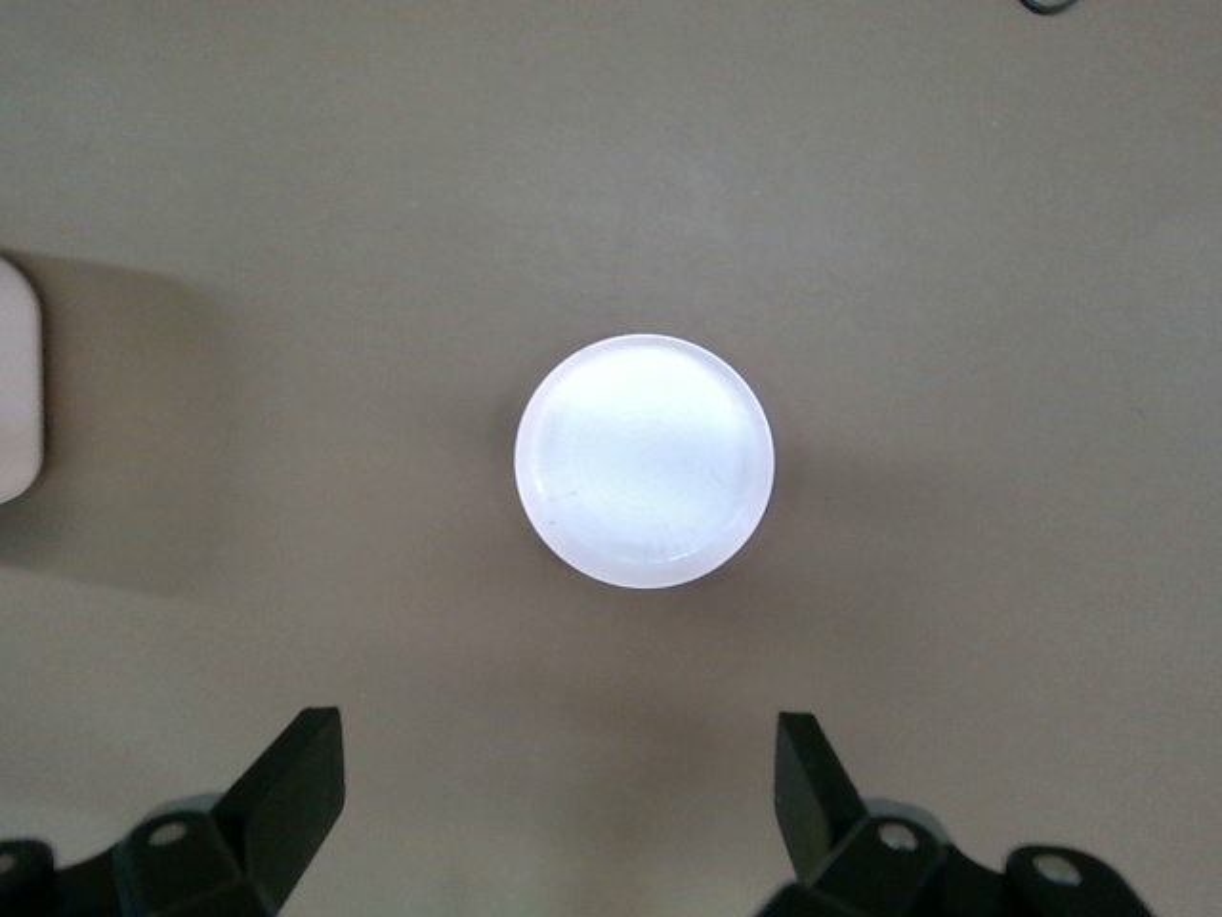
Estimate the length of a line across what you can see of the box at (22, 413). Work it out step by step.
Physical span ~ 16.9 cm
Edge pixels: (22, 272), (22, 493)
Span in the image = 493 - 272 = 221 px
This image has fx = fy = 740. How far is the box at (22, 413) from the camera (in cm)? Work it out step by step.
Distance = focal length * physical span / span in the image = 740 * 16.9 / 221 = 56.6 cm
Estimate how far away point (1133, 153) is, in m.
0.481
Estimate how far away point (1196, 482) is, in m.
0.516
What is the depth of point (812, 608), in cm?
55.8
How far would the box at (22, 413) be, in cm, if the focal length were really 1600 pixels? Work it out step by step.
Distance = focal length * physical span / span in the image = 1600 * 16.9 / 221 = 122.4 cm
